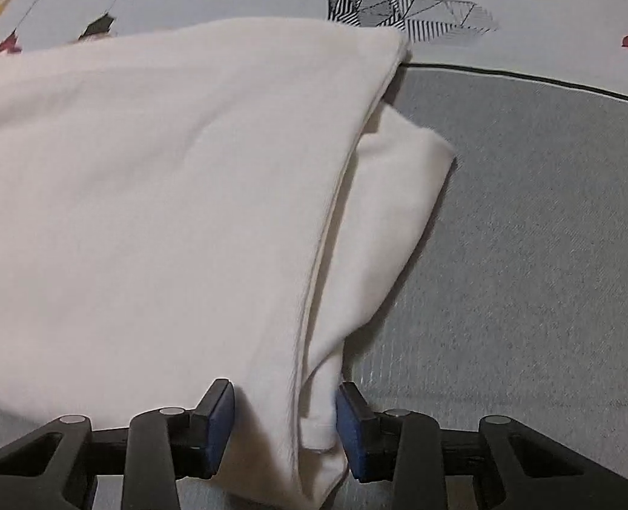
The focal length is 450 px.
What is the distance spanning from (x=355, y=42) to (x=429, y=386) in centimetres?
20.4

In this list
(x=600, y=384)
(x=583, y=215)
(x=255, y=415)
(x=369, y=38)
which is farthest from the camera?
(x=369, y=38)

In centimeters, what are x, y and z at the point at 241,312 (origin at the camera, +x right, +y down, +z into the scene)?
(-2.8, 2.2, 17.3)

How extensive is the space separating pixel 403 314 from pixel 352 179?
0.067 m

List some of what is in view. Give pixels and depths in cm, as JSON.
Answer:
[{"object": "garment", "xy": [107, 196], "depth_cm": 21.7}]

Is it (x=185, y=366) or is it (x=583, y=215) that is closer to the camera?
(x=185, y=366)

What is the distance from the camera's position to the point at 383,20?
287 millimetres

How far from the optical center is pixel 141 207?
0.209 metres

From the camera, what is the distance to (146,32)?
0.316m

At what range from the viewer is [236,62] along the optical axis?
0.258 m

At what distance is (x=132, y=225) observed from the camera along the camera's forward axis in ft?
0.664

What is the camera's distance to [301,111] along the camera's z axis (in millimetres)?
235

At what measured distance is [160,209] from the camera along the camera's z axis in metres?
0.208

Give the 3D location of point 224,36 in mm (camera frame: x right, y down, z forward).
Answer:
(-57, -145, 272)

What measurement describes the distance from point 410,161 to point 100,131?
0.181m

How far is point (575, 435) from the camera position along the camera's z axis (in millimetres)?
167

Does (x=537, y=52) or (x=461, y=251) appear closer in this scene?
(x=461, y=251)

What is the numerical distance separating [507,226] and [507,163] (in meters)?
0.039
